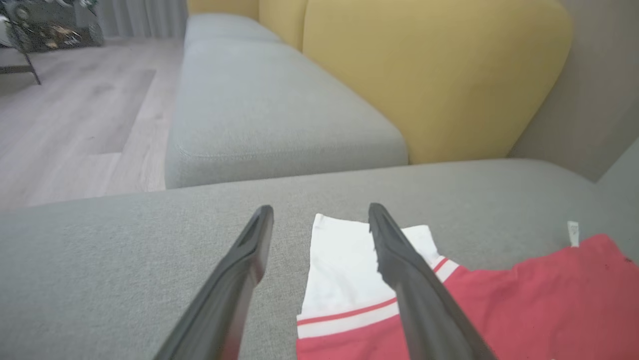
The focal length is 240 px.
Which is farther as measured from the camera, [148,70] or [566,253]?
[148,70]

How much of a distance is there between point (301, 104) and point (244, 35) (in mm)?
1109

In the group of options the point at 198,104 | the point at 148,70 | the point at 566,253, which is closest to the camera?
the point at 566,253

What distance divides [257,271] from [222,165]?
407mm

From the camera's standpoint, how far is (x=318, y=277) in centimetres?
22.5

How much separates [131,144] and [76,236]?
0.973 meters

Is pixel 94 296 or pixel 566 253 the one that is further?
pixel 566 253

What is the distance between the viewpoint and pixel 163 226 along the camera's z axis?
0.861 ft

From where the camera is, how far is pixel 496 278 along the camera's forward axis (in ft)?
0.763

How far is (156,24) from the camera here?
2.640 meters

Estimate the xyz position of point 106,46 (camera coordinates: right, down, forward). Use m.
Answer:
(-2.012, -1.365, 2.188)

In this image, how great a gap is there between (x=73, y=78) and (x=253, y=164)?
192.2 cm

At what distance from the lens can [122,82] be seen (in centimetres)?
153.9

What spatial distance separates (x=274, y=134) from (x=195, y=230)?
292mm

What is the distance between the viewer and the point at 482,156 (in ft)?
2.126

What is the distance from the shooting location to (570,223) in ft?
0.955

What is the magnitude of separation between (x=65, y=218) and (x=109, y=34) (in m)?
3.475

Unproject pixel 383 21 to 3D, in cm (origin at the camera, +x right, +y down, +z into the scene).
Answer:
(19.2, -50.4, 71.4)

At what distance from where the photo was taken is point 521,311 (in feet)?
0.714

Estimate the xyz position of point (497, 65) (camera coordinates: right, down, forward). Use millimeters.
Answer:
(366, -256, 483)

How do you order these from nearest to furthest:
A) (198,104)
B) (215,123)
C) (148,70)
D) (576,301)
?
(576,301)
(215,123)
(198,104)
(148,70)

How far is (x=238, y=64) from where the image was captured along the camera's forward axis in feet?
2.670

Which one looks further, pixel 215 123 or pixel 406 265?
pixel 215 123
